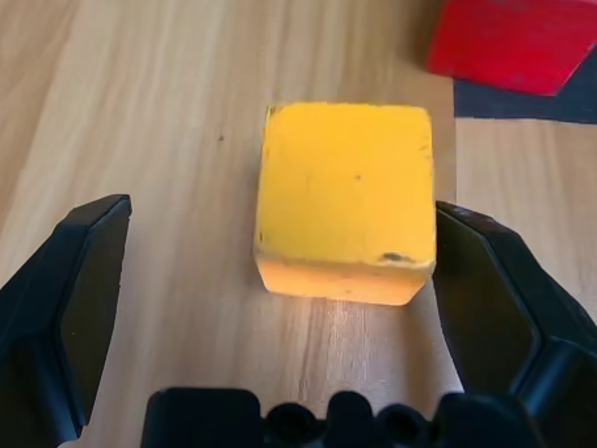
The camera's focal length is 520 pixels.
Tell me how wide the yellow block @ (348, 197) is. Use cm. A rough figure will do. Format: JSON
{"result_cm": 4}
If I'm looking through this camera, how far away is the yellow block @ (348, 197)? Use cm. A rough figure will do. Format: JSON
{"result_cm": 12}
